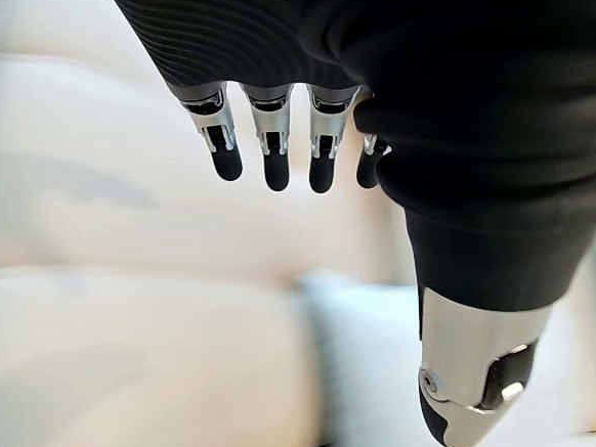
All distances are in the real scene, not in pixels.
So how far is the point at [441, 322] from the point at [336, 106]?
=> about 9.6 centimeters
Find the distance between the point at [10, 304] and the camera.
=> about 20.5 centimeters
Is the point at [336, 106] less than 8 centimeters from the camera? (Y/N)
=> N
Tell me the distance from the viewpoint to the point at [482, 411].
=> about 7.5 centimeters
